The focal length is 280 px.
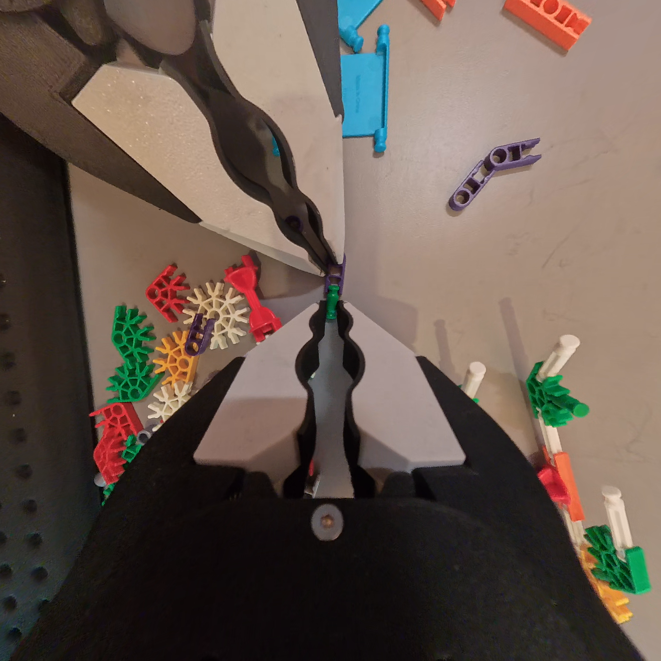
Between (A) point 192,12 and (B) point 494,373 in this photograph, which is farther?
(B) point 494,373

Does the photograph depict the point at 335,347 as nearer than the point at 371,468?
No

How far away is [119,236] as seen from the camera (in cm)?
16.2

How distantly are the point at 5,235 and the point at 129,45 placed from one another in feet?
0.49

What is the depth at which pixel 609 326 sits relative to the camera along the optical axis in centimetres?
14.3

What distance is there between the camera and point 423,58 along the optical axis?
5.45 inches

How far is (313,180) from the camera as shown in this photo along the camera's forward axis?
0.10 m

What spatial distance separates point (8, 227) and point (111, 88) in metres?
0.14

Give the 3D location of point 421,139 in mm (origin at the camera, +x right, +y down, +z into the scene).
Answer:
(47, -98, 142)

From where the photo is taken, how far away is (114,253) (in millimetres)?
164

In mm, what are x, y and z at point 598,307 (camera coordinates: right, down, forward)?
(138, -12, 142)

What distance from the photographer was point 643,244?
13.7 cm

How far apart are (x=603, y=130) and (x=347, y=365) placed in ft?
0.55

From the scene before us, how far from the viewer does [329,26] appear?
0.08 metres

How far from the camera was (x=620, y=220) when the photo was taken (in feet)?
0.45

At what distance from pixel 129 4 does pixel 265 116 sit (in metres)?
0.04

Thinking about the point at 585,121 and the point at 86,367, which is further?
the point at 86,367
